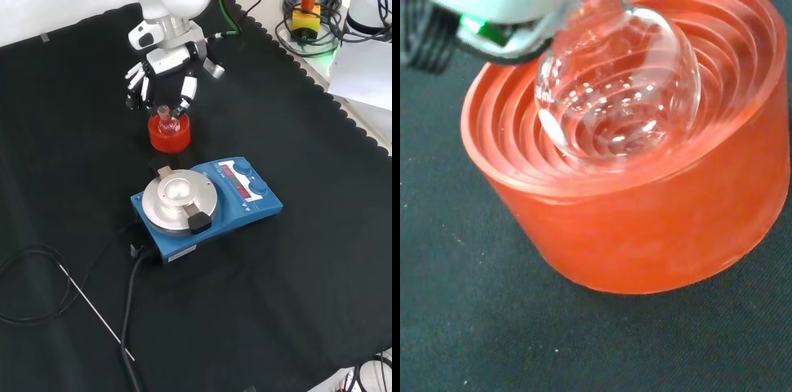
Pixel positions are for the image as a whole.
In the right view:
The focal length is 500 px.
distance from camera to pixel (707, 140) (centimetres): 11.6
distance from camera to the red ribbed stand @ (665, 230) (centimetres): 12.8
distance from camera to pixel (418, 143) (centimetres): 24.0
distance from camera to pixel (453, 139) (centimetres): 23.3
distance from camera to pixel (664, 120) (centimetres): 13.7
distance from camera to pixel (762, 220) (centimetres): 14.6
